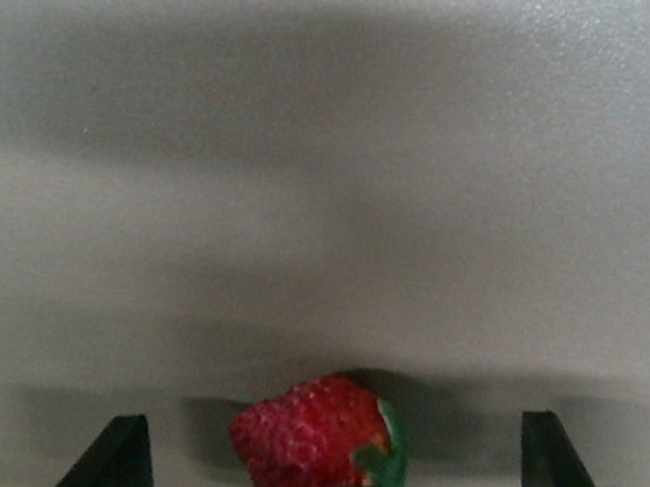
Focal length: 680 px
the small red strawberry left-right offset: left: 0.2 cm
